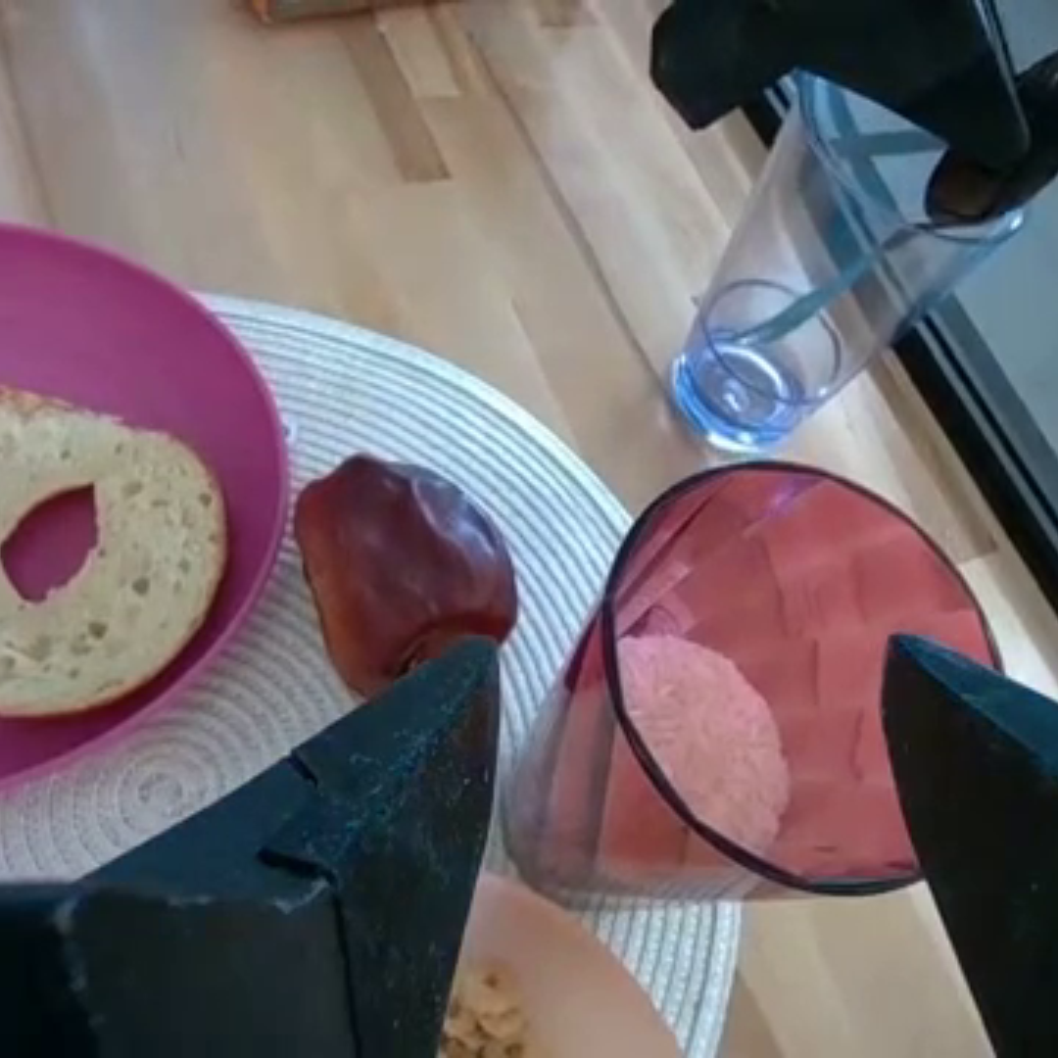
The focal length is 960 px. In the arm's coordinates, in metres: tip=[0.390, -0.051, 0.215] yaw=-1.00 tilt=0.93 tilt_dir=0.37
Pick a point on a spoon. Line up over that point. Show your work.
Spoon: pixel (1035, 113)
Where the gripper would land: (462, 949)
Error right in the picture ≈ 0.112 m
Error up in the picture ≈ 0.189 m
Picture right, in the arm's axes = (cos(yaw), sin(yaw)) = (cos(-1.00), sin(-1.00)) = (0.540, -0.841)
Picture up, in the arm's axes = (-sin(yaw), cos(yaw)) = (0.841, 0.540)
Move = error right × picture right + error up × picture up = 0.112 × (0.540, -0.841) + 0.189 × (0.841, 0.540) = (0.219, 0.008) m
Goal = tip + move = (0.390, -0.051) + (0.219, 0.008) = (0.609, -0.043) m
Distance to move = √(0.219² + 0.008²) = 0.219 m
Lined up already (within 0.02 m)? 0.219 ≥ 0.02, so no
